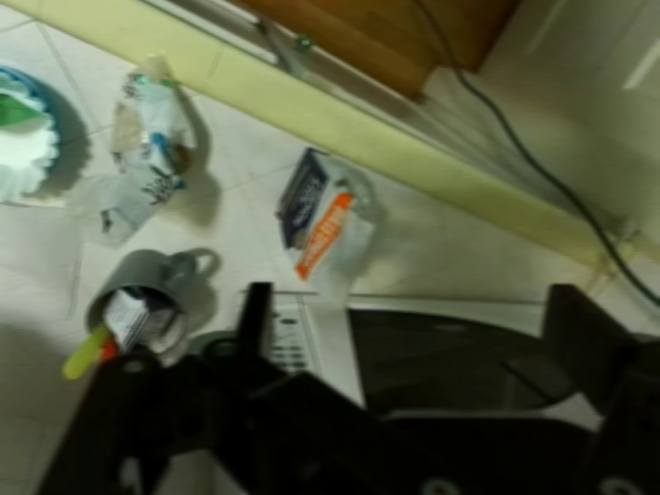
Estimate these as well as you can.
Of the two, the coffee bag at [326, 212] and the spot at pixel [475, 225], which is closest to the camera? the coffee bag at [326, 212]
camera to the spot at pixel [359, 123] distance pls 0.558 m
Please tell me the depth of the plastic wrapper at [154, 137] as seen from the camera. 0.438 m
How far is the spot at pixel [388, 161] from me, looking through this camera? 0.591 m
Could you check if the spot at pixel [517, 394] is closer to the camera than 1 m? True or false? true
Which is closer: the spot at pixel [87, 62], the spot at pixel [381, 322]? the spot at pixel [87, 62]
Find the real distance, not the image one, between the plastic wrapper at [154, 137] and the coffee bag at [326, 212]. 0.167 m
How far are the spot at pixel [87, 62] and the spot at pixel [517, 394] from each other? 0.568 m
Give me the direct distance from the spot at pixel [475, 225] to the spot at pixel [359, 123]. 0.218 m
